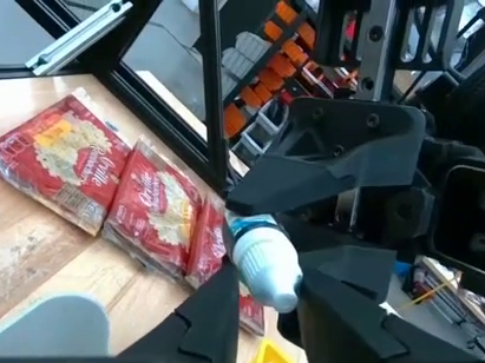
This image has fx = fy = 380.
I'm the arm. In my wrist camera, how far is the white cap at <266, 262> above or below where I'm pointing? Up by 1.1 cm.
